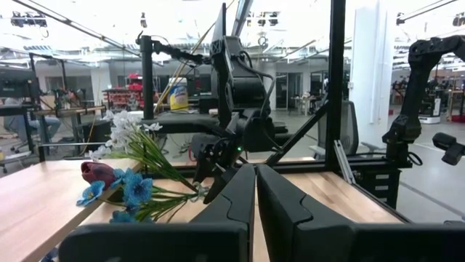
To bring the jaws onto the bloom near column 92, row 192 vertically in the wrist view, the gripper should travel 11.2 centimeters down.
I need to move sideways to line up with the bloom near column 92, row 192, and the move is 18.6 centimeters to the left.
In the pointing direction, the distance still to close between the jaws and the bloom near column 92, row 192 is 14.9 centimeters.
